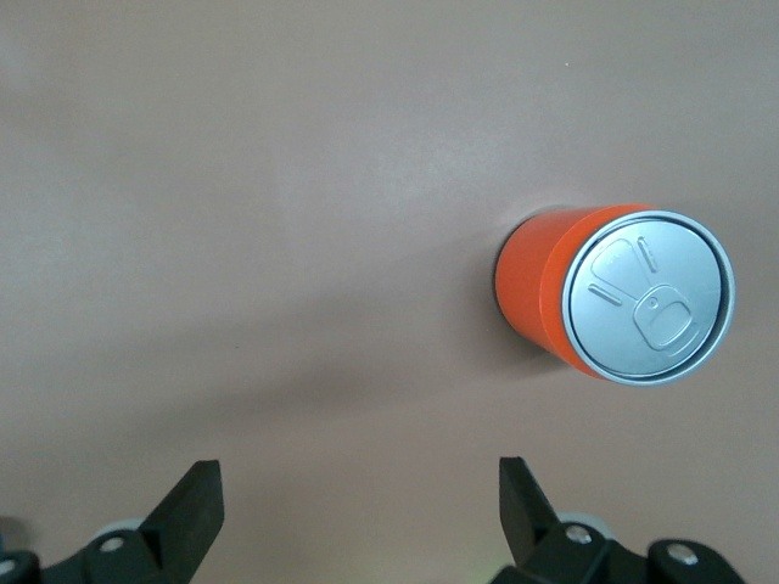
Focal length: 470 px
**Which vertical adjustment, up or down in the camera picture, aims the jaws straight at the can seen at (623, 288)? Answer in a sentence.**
Per the wrist feed, pointing the jaws at the can seen at (623, 288) needs a move up.

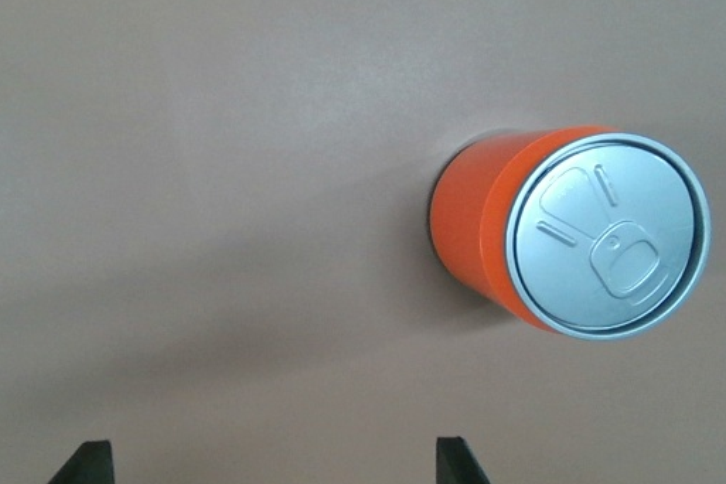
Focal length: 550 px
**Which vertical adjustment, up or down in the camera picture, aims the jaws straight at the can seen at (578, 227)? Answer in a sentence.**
Per the wrist feed, pointing the jaws at the can seen at (578, 227) needs a move up.

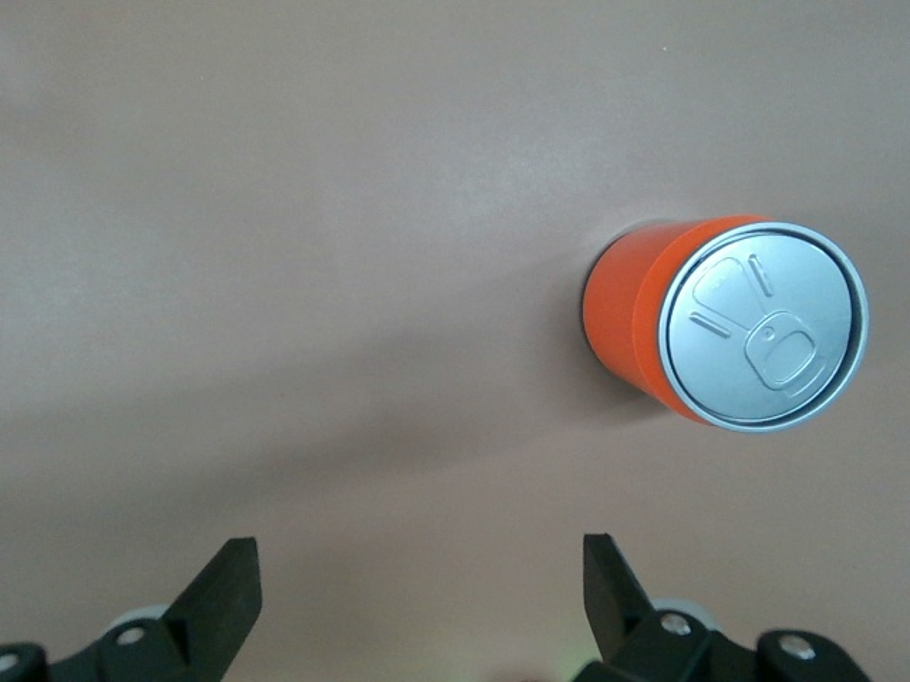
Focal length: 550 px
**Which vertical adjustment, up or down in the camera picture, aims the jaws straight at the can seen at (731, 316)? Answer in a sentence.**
Per the wrist feed, pointing the jaws at the can seen at (731, 316) needs a move up.

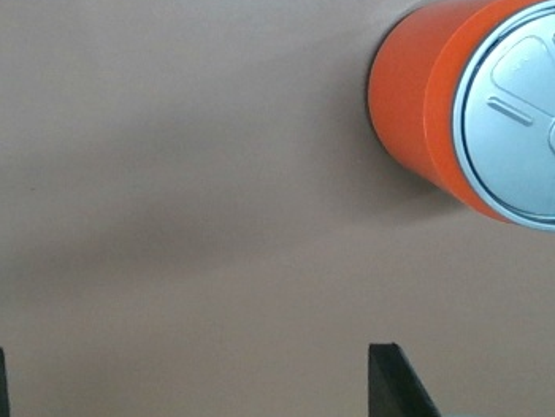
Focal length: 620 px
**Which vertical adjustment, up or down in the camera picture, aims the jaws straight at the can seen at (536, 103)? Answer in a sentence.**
Per the wrist feed, pointing the jaws at the can seen at (536, 103) needs a move up.

